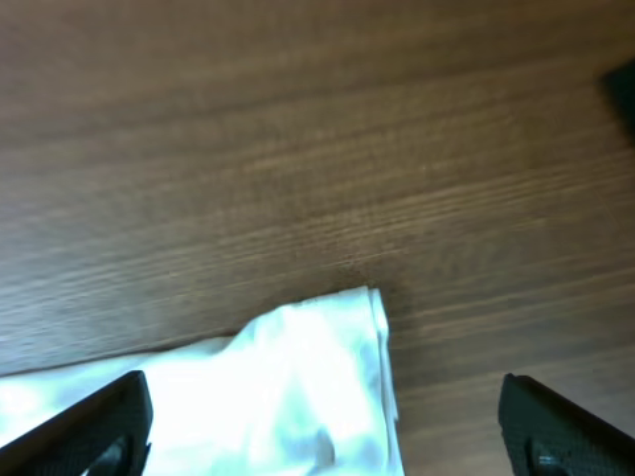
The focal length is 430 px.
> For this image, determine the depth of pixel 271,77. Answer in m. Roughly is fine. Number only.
0.18
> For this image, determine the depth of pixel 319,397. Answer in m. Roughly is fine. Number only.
0.16
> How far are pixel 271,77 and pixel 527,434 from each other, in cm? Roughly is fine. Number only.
16
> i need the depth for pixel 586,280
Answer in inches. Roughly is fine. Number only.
6
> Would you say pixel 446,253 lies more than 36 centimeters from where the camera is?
No.
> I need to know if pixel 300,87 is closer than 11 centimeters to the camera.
No.
